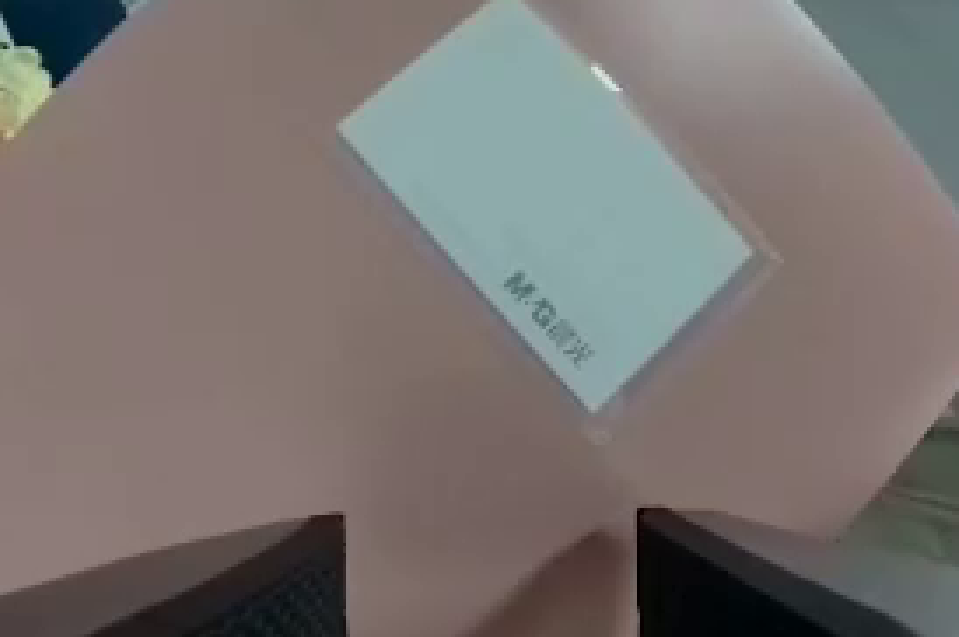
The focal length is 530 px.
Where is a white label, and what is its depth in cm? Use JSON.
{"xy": [547, 194], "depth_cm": 11.9}
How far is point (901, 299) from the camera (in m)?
0.122
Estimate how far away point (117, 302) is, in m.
0.112
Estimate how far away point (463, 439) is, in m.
0.113
